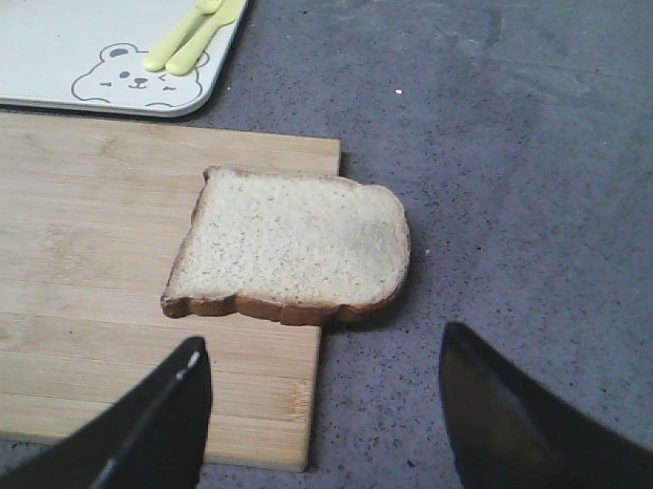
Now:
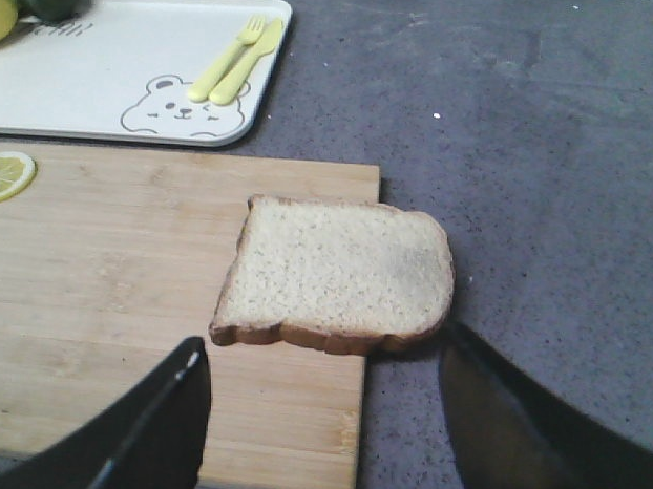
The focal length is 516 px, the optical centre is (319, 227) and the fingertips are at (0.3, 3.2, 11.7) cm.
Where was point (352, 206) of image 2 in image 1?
[311, 179]
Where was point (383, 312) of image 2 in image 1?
[339, 283]
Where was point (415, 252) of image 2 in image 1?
[372, 225]
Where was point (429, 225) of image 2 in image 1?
[388, 198]
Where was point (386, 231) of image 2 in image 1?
[345, 204]
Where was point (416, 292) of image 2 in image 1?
[372, 264]
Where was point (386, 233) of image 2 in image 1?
[345, 206]
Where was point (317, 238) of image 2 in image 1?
[275, 211]
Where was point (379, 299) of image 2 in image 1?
[335, 271]
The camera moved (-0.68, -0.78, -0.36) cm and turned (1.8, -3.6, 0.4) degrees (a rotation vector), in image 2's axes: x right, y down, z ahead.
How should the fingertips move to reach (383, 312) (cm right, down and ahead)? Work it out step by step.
Same point in image 1: (339, 283)
Lens distortion: small
Without the rotation = (339, 283) rotated by (-1.8, 3.6, -0.4) degrees = (372, 299)
Parallax in y = 299 - 312 = -13 px
Pixels from centre = 299 - 227 = 72 px
Depth = (focal length * move down - pixels from centre * move ahead) / parallax = (516 * (-0.78) - 72 * (-0.36)) / (-13) = (-402.48 - (-25.92)) / (-13) = -376.56 / (-13) = 29.0 cm
Right of the camera = (x - centre x) * depth / focal length = (383 - 319) * 29.0 / 516 = 3.6 cm
Down from the camera = (y - centre y) * depth / focal length = (312 - 227) * 29.0 / 516 = 4.8 cm
Offset = (right, down, depth) - fingertips = (3.6, 4.8, 29.0) - (0.3, 3.2, 11.7) = (3.3, 1.6, 17.3) cm
Between the fingers? no
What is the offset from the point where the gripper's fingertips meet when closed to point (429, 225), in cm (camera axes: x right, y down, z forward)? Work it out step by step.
Same point in image 1: (388, 198)
Lens distortion: small
Without the rotation = (388, 198) rotated by (-1.8, 3.6, -0.4) degrees = (421, 213)
Parallax in y = 213 - 225 = -12 px
Pixels from centre = 213 - 227 = -14 px
Depth = (focal length * move down - pixels from centre * move ahead) / parallax = (516 * (-0.78) - (-14) * (-0.36)) / (-12) = (-402.48 - 5.04) / (-12) = -407.52 / (-12) = 34.0 cm
Right of the camera = (x - centre x) * depth / focal length = (429 - 319) * 34.0 / 516 = 7.2 cm
Down from the camera = (y - centre y) * depth / focal length = (225 - 227) * 34.0 / 516 = -0.1 cm
Offset = (right, down, depth) - fingertips = (7.2, -0.1, 34.0) - (0.3, 3.2, 11.7) = (6.9, -3.3, 22.3) cm
Between the fingers? no
